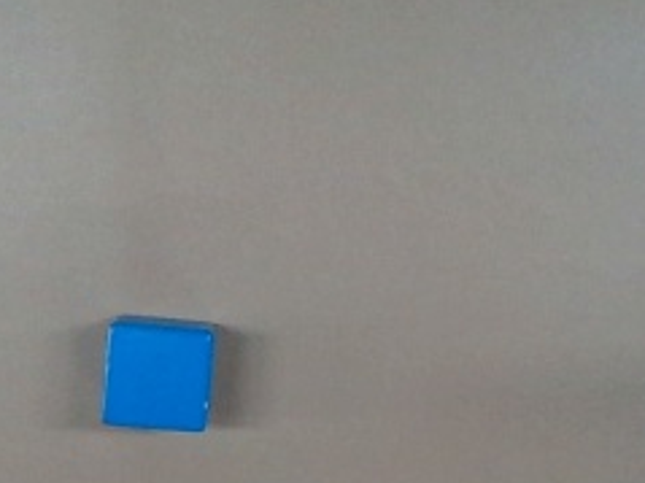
Operator: I want to know how far the blue block at x=155, y=357 is from the camera. I need it in inches.
Robot: 19.5 in
Operator: narrower than 4 in, the blue block at x=155, y=357? Write 1 for yes and 0 for no.
Robot: 1
